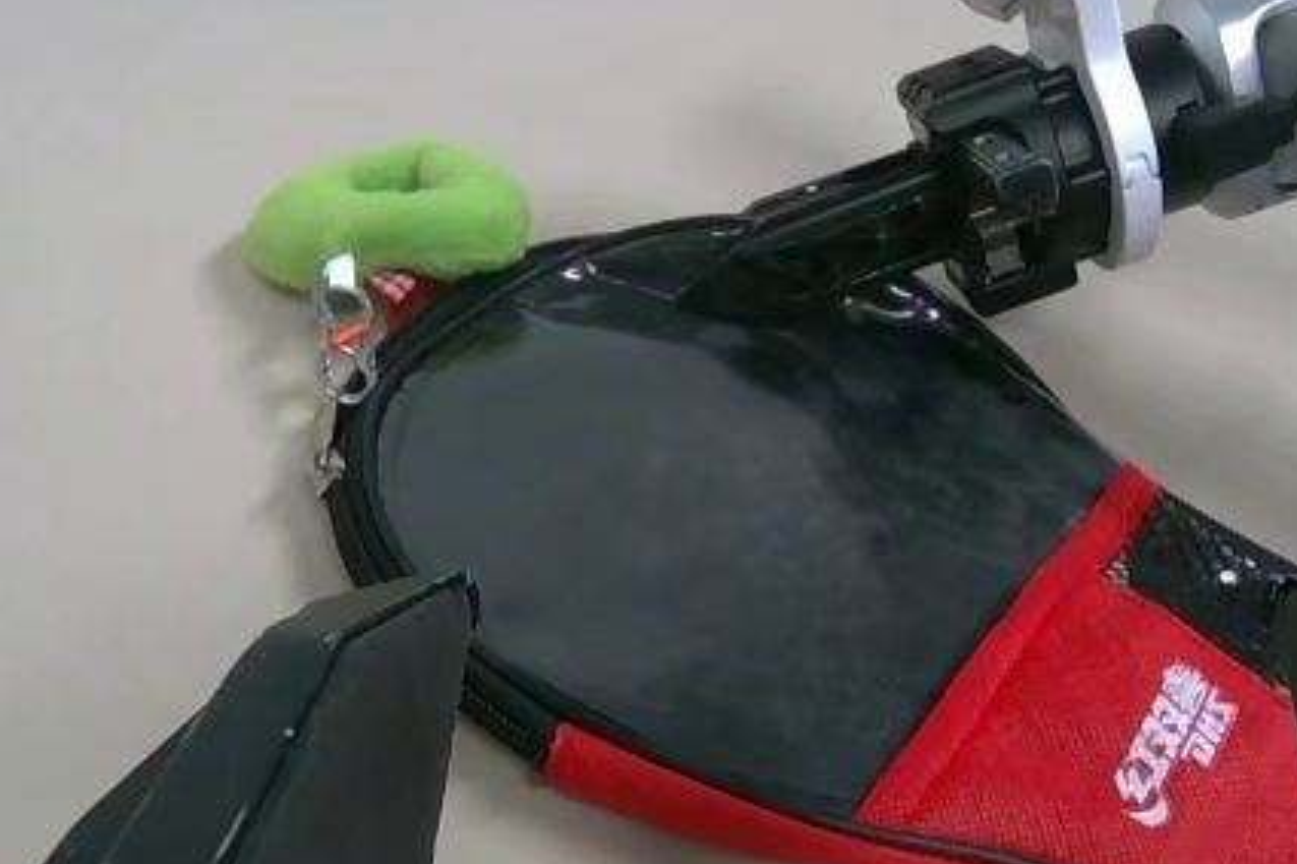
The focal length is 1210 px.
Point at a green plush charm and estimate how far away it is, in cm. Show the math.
Position in the image: (428, 209)
Endpoints: (251, 227), (525, 201)
Size in pixels = sqrt((525 - 251)**2 + (227 - 201)**2) = 275 px
Physical size ~ 6.8 cm
Distance from the camera = focal length * physical size / size in pixels = 1210 * 6.8 / 275 = 29.9 cm
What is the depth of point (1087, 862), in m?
0.213
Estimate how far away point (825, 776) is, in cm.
22.3
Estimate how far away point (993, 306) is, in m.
0.310
